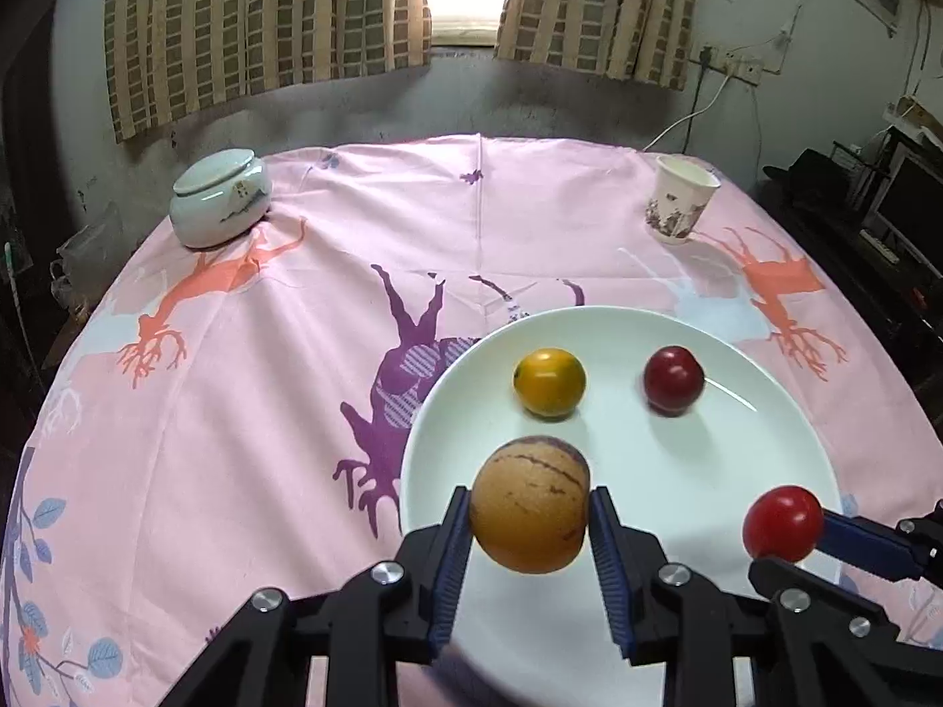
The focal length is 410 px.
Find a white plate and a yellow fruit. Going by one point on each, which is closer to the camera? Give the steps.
White plate: at (763, 436), depth ≈ 24.8 cm
Yellow fruit: at (550, 383), depth ≈ 22.2 cm
Comparison: 22.2 < 24.8
Closer to the camera: yellow fruit
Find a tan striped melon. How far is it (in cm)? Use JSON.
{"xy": [530, 506], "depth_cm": 10.1}
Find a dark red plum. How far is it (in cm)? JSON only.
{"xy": [673, 379], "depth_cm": 23.7}
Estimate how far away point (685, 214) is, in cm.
37.5
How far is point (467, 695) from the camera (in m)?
0.147
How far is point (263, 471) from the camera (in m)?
0.202
